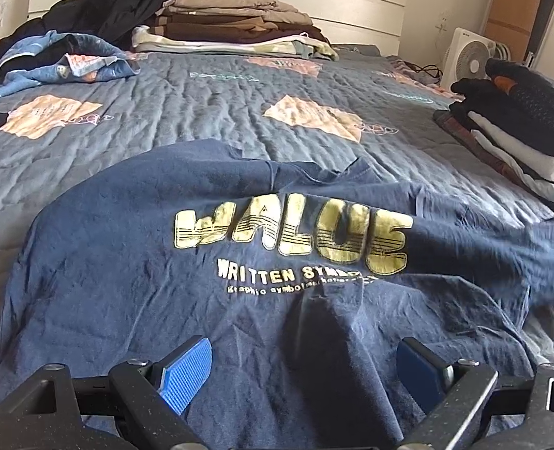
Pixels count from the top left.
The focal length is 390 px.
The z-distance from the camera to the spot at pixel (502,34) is 158.1 cm.
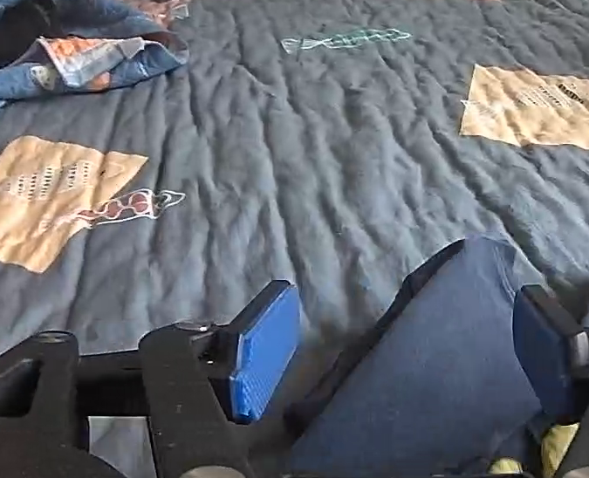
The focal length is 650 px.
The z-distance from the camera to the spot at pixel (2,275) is 50.0 cm.
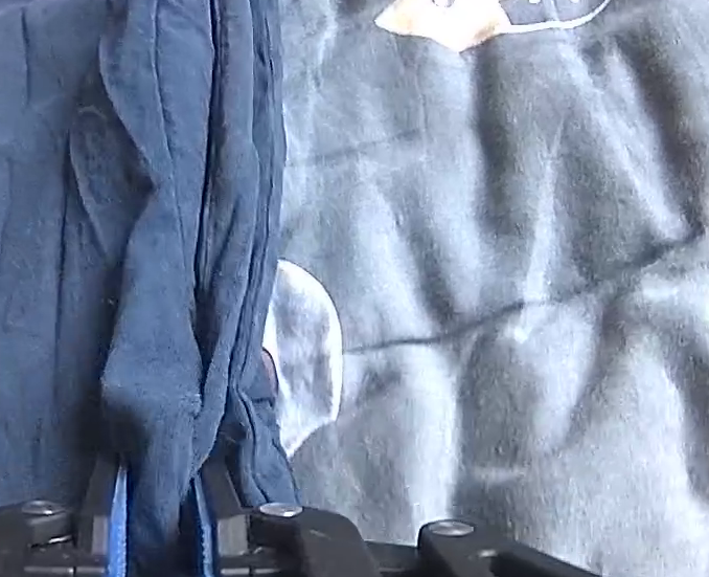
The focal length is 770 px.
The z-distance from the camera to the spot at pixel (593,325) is 18.1 cm.
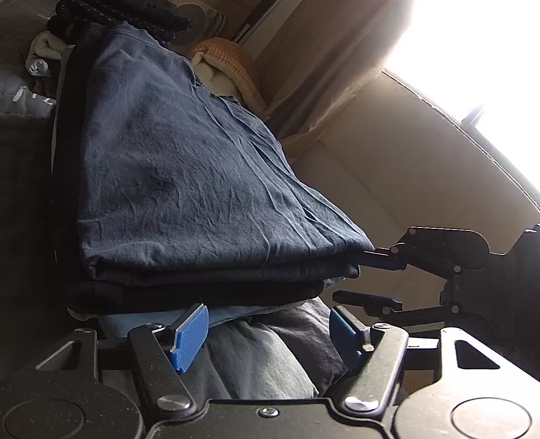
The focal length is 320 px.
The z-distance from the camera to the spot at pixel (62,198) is 18.1 cm.
